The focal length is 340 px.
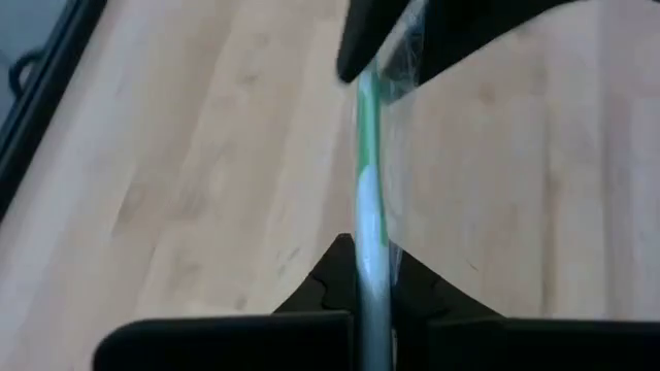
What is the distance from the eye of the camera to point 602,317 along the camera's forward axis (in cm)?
25.2

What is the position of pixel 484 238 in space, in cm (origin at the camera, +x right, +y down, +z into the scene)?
(12.7, 4.2, 27.9)

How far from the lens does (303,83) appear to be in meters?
0.342

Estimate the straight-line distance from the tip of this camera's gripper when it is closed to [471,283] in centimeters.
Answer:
19.9

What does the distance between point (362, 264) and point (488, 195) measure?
0.802ft

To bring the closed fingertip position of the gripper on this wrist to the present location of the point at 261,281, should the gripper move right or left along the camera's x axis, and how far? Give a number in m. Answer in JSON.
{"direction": "left", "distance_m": 0.072}

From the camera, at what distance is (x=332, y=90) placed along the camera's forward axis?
13.23 inches

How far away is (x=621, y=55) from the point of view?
313 millimetres

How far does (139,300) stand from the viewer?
11.57 inches

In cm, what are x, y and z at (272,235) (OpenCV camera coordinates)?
(-5.4, 4.2, 29.9)

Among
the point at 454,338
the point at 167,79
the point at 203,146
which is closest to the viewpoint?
the point at 454,338

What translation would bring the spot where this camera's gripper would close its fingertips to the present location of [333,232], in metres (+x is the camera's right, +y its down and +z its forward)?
(-0.009, 0.019, 0.184)

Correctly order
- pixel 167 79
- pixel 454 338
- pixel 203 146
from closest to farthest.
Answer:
pixel 454 338 → pixel 203 146 → pixel 167 79

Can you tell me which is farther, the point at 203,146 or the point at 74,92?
the point at 74,92

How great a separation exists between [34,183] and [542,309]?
0.486 m

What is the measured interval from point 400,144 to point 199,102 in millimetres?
212

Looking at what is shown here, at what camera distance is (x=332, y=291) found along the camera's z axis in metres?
0.068

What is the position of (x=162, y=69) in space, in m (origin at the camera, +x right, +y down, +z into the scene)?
(-0.188, -0.132, 0.366)

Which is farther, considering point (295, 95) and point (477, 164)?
point (295, 95)

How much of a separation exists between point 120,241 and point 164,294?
2.75 inches

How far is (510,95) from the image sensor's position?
313mm

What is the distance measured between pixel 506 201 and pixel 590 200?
0.223ft

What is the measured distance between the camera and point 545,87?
0.312m

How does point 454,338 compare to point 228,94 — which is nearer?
point 454,338

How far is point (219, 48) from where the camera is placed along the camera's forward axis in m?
0.366

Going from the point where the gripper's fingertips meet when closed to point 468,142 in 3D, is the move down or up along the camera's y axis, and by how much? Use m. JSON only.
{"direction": "up", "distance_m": 0.061}

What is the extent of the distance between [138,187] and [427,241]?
279mm
